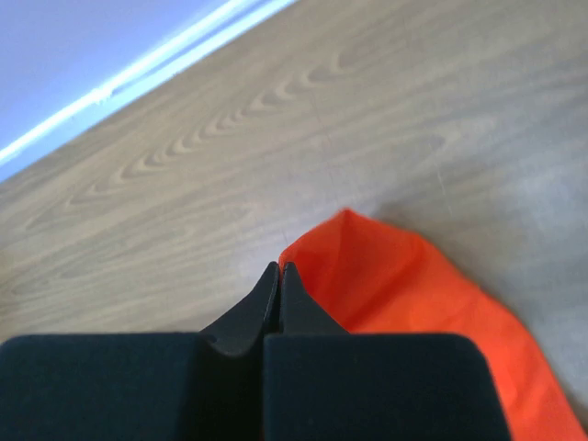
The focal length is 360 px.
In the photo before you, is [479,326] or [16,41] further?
[16,41]

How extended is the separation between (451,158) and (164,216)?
0.808 ft

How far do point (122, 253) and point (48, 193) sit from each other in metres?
0.144

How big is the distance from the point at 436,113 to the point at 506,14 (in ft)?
0.209

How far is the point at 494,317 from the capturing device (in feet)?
0.680

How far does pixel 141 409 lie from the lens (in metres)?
0.030

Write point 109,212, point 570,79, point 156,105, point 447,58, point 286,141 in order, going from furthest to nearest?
point 109,212 > point 156,105 > point 286,141 > point 447,58 > point 570,79

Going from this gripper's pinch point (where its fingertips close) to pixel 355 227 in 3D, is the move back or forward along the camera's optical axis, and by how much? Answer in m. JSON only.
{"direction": "forward", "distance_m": 0.085}

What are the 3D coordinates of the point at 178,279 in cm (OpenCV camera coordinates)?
(-10.7, 5.2, 32.7)

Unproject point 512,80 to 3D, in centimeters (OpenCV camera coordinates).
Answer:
(12.3, -8.1, 20.3)

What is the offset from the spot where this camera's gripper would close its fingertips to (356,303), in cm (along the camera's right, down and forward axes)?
(4.5, 3.3, 8.6)

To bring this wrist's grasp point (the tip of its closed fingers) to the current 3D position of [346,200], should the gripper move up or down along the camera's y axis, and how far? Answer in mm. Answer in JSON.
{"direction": "up", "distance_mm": 35}

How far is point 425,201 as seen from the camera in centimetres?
22.7

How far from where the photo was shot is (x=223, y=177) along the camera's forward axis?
0.981ft

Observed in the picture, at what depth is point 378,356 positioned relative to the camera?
3.2 cm

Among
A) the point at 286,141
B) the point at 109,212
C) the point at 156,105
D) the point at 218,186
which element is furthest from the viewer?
the point at 109,212

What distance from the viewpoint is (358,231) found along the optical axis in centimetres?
23.3

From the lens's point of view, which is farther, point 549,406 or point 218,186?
point 218,186

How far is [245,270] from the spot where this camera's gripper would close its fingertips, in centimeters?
14.9

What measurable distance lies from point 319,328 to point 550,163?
18.6cm

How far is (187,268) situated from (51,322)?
0.771 ft

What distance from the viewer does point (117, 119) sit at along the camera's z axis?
35.7 cm

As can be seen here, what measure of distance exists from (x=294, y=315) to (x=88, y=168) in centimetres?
37.4

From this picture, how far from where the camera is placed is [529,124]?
200mm

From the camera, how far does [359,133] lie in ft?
0.805

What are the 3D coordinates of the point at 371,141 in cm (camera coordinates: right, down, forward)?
(5.0, -5.4, 24.1)

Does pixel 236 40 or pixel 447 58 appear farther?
pixel 236 40
